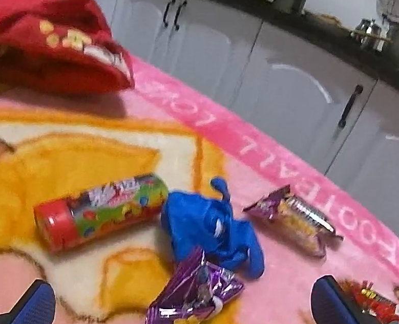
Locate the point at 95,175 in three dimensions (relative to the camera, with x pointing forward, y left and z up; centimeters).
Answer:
(24.7, 8.4, -1.0)

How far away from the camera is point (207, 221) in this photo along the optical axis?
7.73 inches

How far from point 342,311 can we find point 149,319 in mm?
94

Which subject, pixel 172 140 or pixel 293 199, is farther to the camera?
pixel 172 140

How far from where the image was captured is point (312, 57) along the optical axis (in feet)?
2.664

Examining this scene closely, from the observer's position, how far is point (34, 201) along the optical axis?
0.201 metres

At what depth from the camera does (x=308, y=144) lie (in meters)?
0.873

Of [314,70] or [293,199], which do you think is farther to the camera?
[314,70]

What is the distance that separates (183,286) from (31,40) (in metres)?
0.276

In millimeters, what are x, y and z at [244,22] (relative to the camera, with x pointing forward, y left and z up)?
(947, -147, 453)

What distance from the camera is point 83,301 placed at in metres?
0.154

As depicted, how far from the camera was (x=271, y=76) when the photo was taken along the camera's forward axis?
0.921 meters

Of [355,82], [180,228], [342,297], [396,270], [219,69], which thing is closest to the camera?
[342,297]

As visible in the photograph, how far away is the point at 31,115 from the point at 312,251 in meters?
0.297

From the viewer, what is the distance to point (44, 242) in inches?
6.93

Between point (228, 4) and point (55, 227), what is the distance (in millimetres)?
1007

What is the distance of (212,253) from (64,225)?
9.5 cm

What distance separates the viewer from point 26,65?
0.322 meters

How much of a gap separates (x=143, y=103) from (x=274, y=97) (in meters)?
0.621

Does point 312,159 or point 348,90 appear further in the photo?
point 312,159

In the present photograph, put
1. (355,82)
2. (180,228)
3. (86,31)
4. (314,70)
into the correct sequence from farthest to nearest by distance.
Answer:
1. (314,70)
2. (355,82)
3. (86,31)
4. (180,228)

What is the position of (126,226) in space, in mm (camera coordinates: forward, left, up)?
(202, 49, -42)

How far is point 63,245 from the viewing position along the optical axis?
16.6 cm
